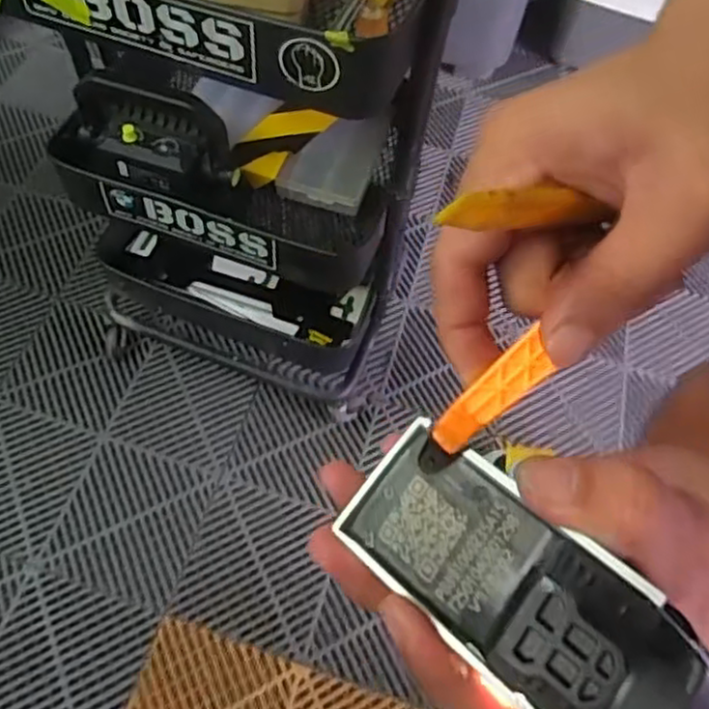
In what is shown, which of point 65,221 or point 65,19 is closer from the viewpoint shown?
point 65,19

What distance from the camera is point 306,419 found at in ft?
3.876

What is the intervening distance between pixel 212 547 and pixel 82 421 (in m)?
0.284

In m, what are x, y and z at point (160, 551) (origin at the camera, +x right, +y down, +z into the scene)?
(-0.279, 0.266, 1.079)

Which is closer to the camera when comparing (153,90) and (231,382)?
(153,90)

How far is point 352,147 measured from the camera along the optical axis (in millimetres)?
853

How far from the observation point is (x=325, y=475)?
252 millimetres

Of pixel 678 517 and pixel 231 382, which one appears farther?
pixel 231 382

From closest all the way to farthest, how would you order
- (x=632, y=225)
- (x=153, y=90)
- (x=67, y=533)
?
(x=632, y=225)
(x=153, y=90)
(x=67, y=533)

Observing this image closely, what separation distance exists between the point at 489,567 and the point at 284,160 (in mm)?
745

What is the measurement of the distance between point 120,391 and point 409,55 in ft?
2.643

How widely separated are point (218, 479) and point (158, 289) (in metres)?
0.305

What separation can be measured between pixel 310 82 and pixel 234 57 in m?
0.068

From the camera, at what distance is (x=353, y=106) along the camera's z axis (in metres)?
0.568

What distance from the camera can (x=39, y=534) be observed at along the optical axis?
1.068 meters

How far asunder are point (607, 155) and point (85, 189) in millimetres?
769

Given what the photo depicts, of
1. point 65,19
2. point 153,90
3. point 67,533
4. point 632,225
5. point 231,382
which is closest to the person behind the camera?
point 632,225

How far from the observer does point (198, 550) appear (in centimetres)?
109.0

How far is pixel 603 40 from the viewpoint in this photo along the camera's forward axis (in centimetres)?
144.0

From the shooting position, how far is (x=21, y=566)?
41.15 inches

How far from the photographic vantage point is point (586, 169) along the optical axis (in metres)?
0.202

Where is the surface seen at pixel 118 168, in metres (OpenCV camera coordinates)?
(-0.277, -0.224, 0.794)

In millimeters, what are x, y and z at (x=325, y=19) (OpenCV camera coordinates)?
(-29, -333, 645)
